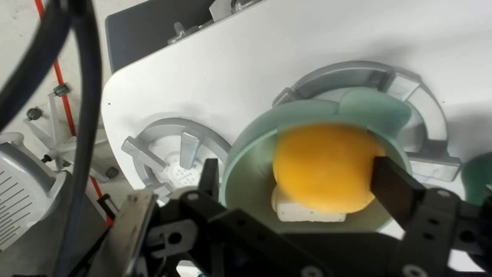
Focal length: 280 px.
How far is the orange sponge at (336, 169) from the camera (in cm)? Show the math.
Actual size ≈ 5.7 cm
Endpoints: (274, 157), (371, 176)
Size in pixels = √((371 - 274)² + (176 - 157)²) = 99 px
Depth = focal length · actual size / size in pixels = 280 · 5.7 / 99 = 16.1 cm
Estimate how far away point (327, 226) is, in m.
0.199
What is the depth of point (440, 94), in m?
0.191
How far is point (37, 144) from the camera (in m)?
1.624
